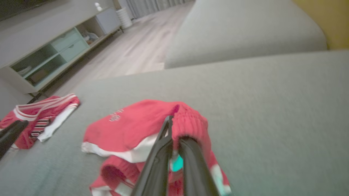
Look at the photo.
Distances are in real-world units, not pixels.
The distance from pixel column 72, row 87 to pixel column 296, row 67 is 80.4 inches.
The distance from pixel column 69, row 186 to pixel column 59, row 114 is 11.4 inches.
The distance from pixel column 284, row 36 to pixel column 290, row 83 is 11.0 inches.
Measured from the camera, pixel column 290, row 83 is 9.0 inches away.
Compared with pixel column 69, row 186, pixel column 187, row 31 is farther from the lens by 15.0 inches.
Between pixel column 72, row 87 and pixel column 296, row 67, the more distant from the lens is pixel column 72, row 87.
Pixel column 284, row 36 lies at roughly 15.6 inches from the camera.
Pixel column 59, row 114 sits 16.7 inches from the camera.
